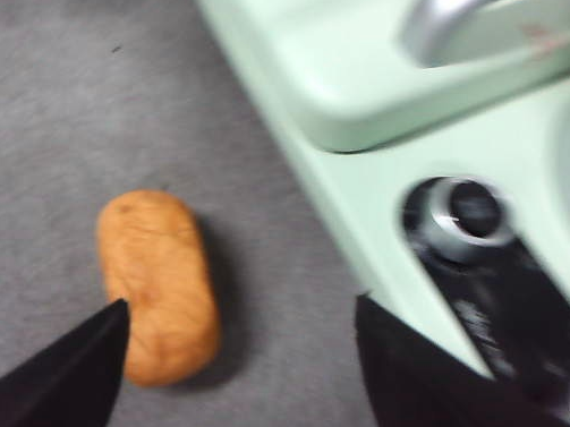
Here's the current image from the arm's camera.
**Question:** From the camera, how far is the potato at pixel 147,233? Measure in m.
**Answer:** 0.230 m

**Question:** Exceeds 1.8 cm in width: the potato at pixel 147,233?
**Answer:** yep

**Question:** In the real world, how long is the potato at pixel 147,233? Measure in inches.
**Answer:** 3.5 in

